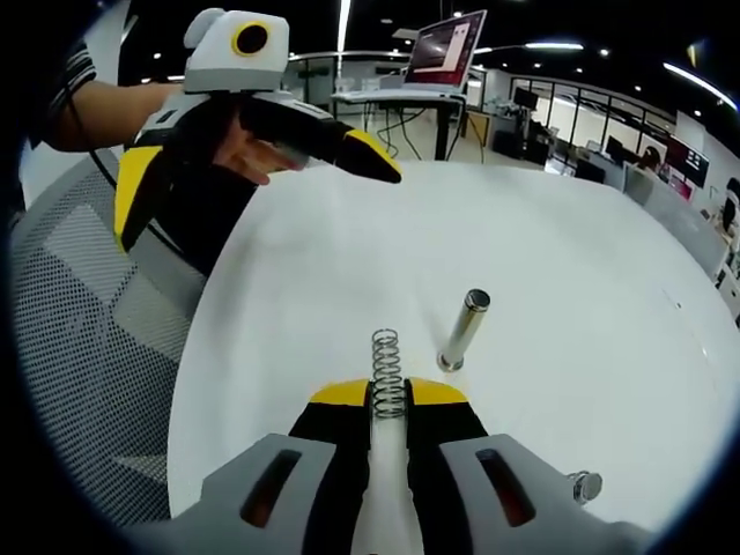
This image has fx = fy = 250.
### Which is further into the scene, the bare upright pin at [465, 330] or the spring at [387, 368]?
The spring

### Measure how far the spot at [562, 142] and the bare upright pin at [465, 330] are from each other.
Approx. 241.6 inches

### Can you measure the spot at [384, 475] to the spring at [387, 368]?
Approx. 2.5 inches

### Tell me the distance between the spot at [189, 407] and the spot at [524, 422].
Approx. 8.0 inches

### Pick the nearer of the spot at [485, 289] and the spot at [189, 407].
The spot at [189, 407]

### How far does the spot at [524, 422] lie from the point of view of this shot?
Approx. 4.1 inches

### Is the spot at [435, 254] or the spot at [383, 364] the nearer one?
The spot at [383, 364]

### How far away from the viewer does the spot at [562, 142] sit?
Approx. 145.2 inches

